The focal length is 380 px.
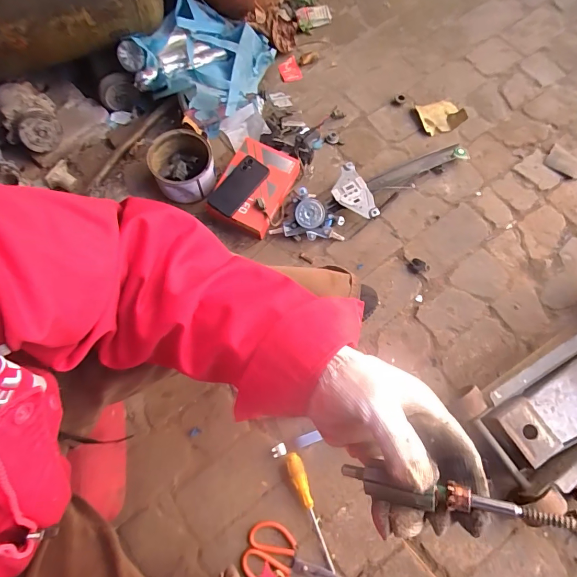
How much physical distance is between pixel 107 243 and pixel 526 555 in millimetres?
918

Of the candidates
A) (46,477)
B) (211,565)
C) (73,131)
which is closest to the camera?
(46,477)

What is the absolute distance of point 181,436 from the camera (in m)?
0.80

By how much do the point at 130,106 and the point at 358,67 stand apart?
64.5 centimetres

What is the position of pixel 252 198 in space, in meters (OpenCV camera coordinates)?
(-0.085, -0.211, 0.900)

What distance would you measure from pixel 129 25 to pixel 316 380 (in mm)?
932

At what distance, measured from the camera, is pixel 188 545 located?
0.74 metres

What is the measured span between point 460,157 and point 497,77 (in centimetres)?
32.7

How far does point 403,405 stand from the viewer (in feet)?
0.87

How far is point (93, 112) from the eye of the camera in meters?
0.98

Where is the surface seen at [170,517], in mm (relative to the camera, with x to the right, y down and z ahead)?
(-238, 464, 754)

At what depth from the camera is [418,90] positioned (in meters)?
1.09

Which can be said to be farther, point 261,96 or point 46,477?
point 261,96

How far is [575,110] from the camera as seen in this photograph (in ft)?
3.60

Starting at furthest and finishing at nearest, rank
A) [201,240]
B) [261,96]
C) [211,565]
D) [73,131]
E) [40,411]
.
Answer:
1. [261,96]
2. [73,131]
3. [211,565]
4. [201,240]
5. [40,411]

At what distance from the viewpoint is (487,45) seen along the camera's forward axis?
1.15m

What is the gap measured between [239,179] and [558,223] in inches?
31.93

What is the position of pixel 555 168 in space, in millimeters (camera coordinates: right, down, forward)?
(701, -315, 1022)

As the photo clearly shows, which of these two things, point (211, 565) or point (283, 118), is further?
point (283, 118)

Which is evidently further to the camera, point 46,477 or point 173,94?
point 173,94

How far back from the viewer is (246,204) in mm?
897

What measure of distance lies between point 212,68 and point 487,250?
843 mm

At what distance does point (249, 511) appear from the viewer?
2.495ft
